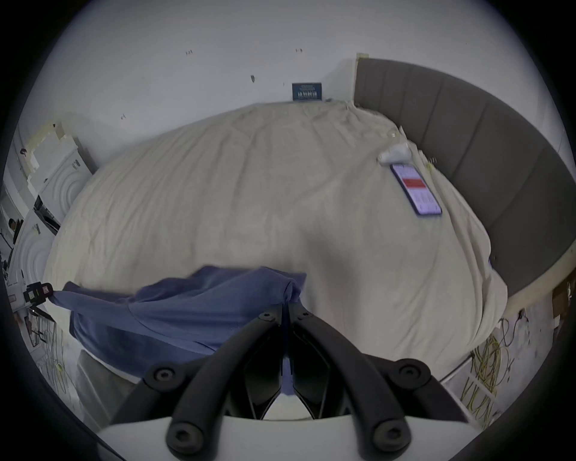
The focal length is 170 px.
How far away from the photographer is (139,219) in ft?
1.072

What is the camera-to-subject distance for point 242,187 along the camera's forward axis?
1.157ft

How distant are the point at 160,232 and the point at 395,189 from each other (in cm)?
51.9

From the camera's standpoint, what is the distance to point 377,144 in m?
0.423

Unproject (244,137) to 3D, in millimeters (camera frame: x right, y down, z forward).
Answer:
(-145, -311, 502)

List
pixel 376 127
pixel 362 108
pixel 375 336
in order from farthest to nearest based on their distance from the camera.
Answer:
1. pixel 362 108
2. pixel 376 127
3. pixel 375 336

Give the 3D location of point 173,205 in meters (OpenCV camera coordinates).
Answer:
(-0.270, -0.061, 0.342)

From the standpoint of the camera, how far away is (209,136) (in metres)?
0.554

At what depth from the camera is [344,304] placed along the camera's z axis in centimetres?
21.0

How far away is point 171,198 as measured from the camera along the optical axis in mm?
356

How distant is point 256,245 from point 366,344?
220mm

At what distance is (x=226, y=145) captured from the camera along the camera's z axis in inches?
18.90

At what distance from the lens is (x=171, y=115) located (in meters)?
0.764

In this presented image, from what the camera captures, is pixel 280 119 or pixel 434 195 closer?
pixel 434 195

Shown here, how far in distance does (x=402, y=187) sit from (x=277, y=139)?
0.371 metres

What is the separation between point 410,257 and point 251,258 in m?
0.262

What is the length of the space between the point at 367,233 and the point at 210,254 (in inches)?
10.41

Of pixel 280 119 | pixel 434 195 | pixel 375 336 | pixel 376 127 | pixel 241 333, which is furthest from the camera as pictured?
pixel 280 119

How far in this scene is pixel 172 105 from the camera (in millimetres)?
713

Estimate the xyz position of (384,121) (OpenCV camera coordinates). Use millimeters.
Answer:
(354, -402, 476)

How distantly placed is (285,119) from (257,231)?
0.529m

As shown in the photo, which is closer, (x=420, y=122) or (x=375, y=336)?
(x=375, y=336)

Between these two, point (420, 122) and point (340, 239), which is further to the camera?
point (420, 122)
